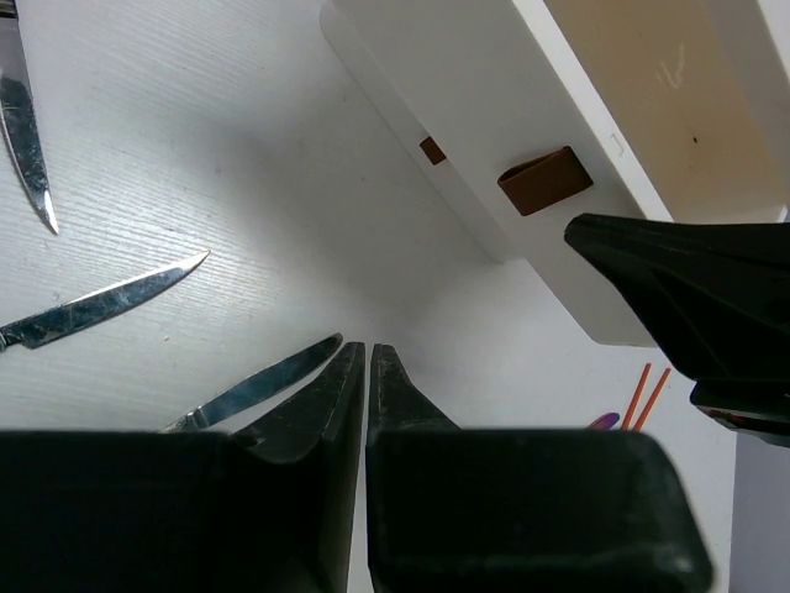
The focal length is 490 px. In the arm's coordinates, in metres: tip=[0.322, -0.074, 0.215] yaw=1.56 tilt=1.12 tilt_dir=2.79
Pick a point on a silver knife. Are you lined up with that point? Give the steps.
Silver knife: at (37, 330)
Spot straight below the gripper: (206, 359)
Gap right in the picture ≈ -0.091 m
Gap up in the picture ≈ 0.016 m
Picture right, in the arm's axes = (cos(yaw), sin(yaw)) = (cos(1.56), sin(1.56)) = (0.011, 1.000)
Picture up, in the arm's axes = (-sin(yaw), cos(yaw)) = (-1.000, 0.011)
Move = gap right × picture right + gap up × picture up = -0.091 × (0.011, 1.000) + 0.016 × (-1.000, 0.011) = (-0.017, -0.091) m
Goal = tip + move = (0.322, -0.074) + (-0.017, -0.091) = (0.305, -0.165) m
Distance to move = √((-0.017)² + (-0.091)²) = 0.093 m
Lined up (within 0.02 m)? 0.093 ≥ 0.02, so no
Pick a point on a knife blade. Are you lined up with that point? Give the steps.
Knife blade: at (26, 147)
Spot straight below the gripper: (206, 359)
Gap right in the picture ≈ -0.104 m
Gap up in the picture ≈ 0.119 m
Picture right, in the arm's axes = (cos(yaw), sin(yaw)) = (cos(1.56), sin(1.56)) = (0.011, 1.000)
Picture up, in the arm's axes = (-sin(yaw), cos(yaw)) = (-1.000, 0.011)
Move = gap right × picture right + gap up × picture up = -0.104 × (0.011, 1.000) + 0.119 × (-1.000, 0.011) = (-0.120, -0.103) m
Goal = tip + move = (0.322, -0.074) + (-0.120, -0.103) = (0.202, -0.177) m
Distance to move = √((-0.120)² + (-0.103)²) = 0.158 m
Lined up (within 0.02 m)? 0.158 ≥ 0.02, so no
